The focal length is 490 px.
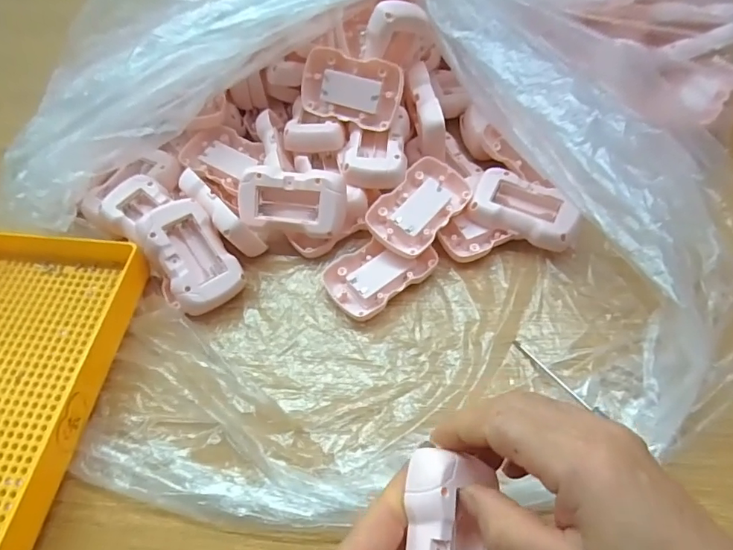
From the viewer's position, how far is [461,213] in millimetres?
410

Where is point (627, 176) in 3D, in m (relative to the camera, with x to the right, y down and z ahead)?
(0.172, -0.065, 0.324)

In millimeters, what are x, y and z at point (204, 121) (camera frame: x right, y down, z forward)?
(-150, -143, 456)

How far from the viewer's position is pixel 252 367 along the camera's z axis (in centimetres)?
36.4

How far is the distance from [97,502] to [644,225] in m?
0.40

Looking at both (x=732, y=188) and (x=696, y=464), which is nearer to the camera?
(x=696, y=464)

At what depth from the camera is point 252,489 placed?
0.31 metres

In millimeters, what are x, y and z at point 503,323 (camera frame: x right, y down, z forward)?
(102, 36, 366)

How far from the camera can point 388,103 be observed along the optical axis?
41.2 centimetres

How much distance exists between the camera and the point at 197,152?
1.490 ft

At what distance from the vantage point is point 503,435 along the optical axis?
20.8 cm

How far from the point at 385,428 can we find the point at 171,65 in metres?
0.33

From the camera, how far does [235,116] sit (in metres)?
0.48

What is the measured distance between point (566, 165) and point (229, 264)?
0.26 m

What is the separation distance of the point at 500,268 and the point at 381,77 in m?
0.19

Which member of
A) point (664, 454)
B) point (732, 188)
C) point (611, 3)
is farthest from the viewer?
point (611, 3)

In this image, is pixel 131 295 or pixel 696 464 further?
pixel 131 295

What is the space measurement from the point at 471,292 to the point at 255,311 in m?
0.17

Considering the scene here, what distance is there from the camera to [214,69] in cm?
40.8

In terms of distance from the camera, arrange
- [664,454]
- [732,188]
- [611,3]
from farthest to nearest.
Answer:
[611,3], [732,188], [664,454]

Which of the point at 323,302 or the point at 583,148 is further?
the point at 323,302

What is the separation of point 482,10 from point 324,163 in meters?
0.18

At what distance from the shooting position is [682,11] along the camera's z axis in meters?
0.46
